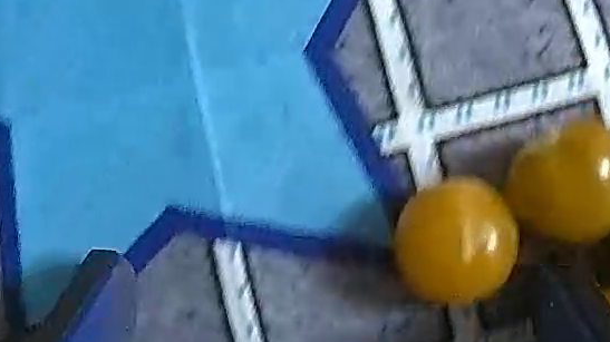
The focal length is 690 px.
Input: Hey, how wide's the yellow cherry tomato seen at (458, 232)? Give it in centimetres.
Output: Roughly 2.1 cm.
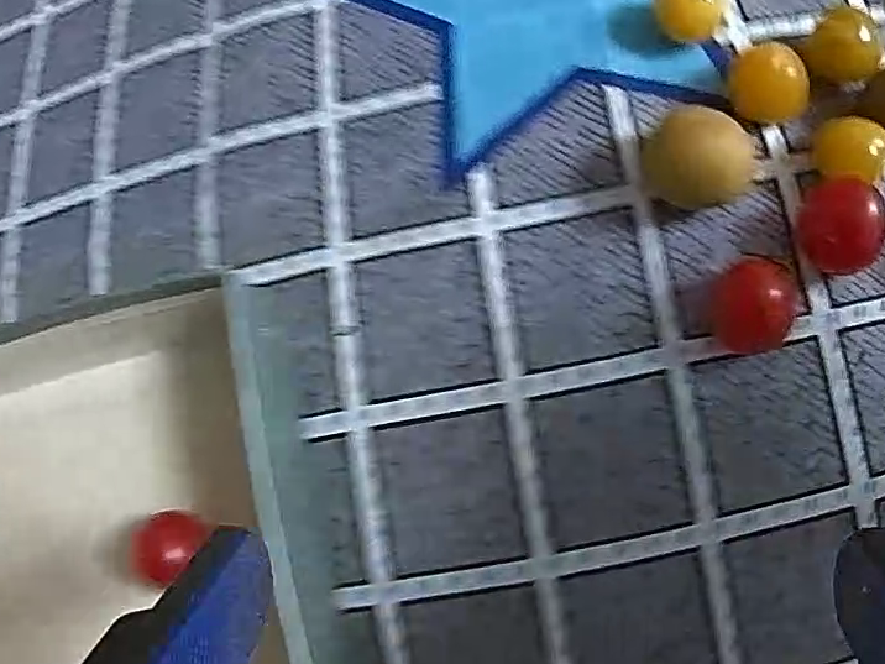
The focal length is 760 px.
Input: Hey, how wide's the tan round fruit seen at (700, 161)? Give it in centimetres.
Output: Roughly 2.7 cm.
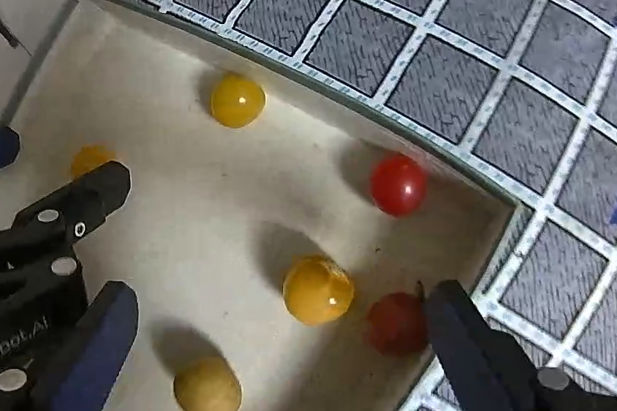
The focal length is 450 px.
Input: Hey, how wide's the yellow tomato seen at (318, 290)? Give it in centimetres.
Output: Roughly 2.4 cm.
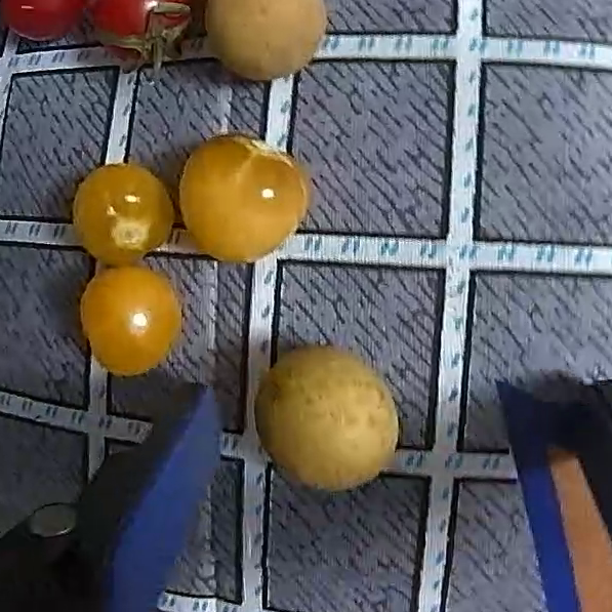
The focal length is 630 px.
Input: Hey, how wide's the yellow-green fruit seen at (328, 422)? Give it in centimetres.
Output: Roughly 2.5 cm.
